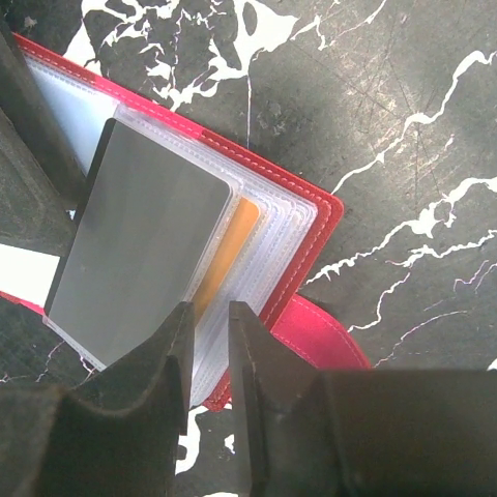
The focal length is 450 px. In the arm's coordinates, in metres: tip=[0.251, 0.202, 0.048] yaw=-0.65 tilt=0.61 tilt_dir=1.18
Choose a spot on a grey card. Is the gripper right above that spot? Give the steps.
Grey card: at (139, 238)
Where the gripper would land: (210, 310)
Offset right in the picture ≈ -0.023 m
Offset up in the picture ≈ 0.024 m
Picture right, in the arm's axes = (cos(yaw), sin(yaw)) = (cos(-0.65), sin(-0.65)) = (0.796, -0.605)
Picture up, in the arm's axes = (-sin(yaw), cos(yaw)) = (0.605, 0.796)
Move = offset right * picture right + offset up * picture up = -0.023 * (0.796, -0.605) + 0.024 * (0.605, 0.796) = (-0.004, 0.033) m
New position = tip + move = (0.251, 0.202) + (-0.004, 0.033) = (0.247, 0.235) m
Length of the move = sqrt((-0.004)^2 + 0.033^2) = 0.033 m
Lined up (within 0.02 m)? 0.033 >= 0.02, so no
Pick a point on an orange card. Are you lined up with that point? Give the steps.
Orange card: at (227, 259)
Where the gripper would land: (210, 310)
Offset right in the picture ≈ 0.006 m
Offset up in the picture ≈ 0.018 m
Picture right, in the arm's axes = (cos(yaw), sin(yaw)) = (cos(-0.65), sin(-0.65)) = (0.796, -0.605)
Picture up, in the arm's axes = (-sin(yaw), cos(yaw)) = (0.605, 0.796)
Move = offset right * picture right + offset up * picture up = 0.006 * (0.796, -0.605) + 0.018 * (0.605, 0.796) = (0.016, 0.011) m
New position = tip + move = (0.251, 0.202) + (0.016, 0.011) = (0.267, 0.213) m
Length of the move = sqrt(0.016^2 + 0.011^2) = 0.019 m
Lined up (within 0.02 m)? 0.019 < 0.02, so yes
